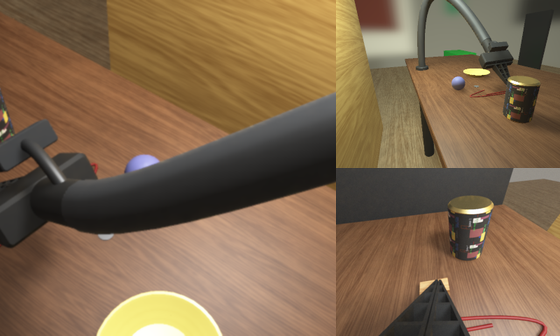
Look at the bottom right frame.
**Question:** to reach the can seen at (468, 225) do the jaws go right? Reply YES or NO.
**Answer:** YES

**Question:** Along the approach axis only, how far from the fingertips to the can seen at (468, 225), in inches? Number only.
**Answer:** 0.3

